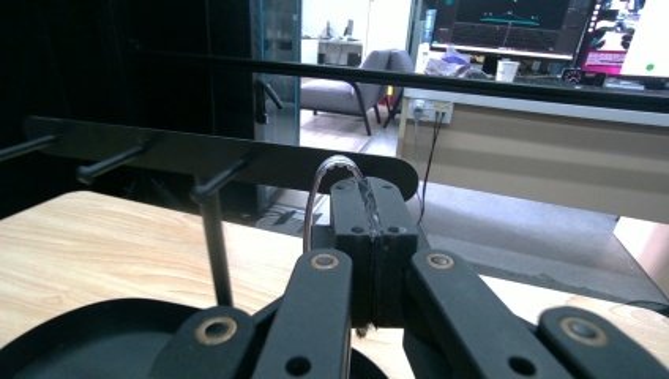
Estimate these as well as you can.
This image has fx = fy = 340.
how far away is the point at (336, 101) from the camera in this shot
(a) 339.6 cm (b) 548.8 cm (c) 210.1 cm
a
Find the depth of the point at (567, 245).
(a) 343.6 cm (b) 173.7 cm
b
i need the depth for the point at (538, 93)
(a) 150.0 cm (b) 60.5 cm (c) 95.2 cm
c
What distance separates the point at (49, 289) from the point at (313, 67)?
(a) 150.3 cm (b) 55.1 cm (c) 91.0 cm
c
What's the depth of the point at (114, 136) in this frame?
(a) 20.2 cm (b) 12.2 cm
a
